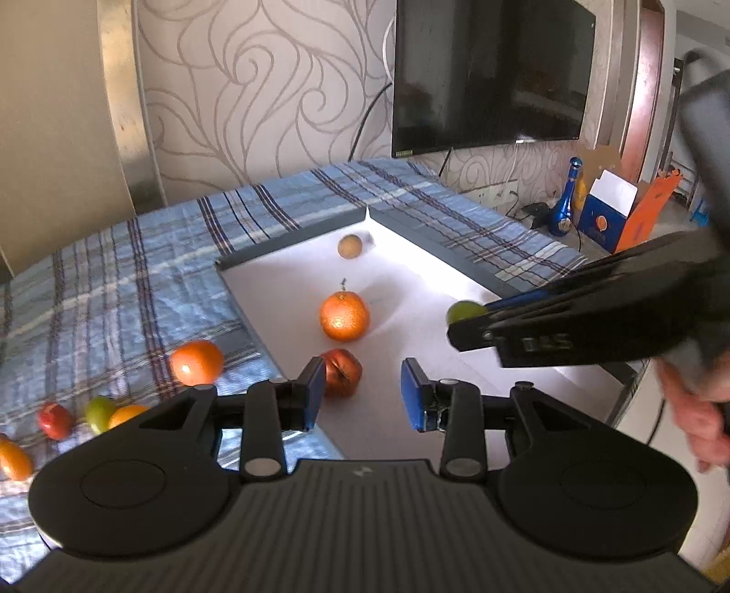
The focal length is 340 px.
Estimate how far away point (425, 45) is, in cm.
54.2
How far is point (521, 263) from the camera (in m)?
0.35
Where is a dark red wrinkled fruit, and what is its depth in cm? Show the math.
Position in the image: (342, 371)
Opposite edges: (339, 348), (347, 398)
Size in the image = √((347 - 339)² + (398 - 348)²) = 51 px
True size ≈ 3.4 cm
Distance = focal length × true size / size in the image = 340 × 3.4 / 51 = 22.7 cm
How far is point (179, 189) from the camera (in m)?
0.54
